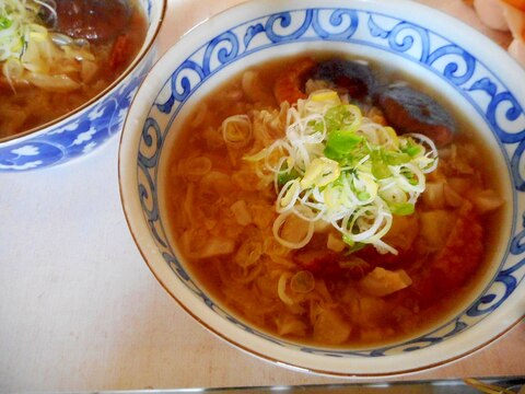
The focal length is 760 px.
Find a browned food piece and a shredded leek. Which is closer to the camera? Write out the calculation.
Browned food piece: at (416, 114), depth ≈ 35.9 cm
Shredded leek: at (346, 171), depth ≈ 31.7 cm
Compare the depths: 31.7 < 35.9
Answer: shredded leek
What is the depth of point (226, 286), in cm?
32.4
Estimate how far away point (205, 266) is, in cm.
32.6
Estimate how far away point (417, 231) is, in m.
0.336
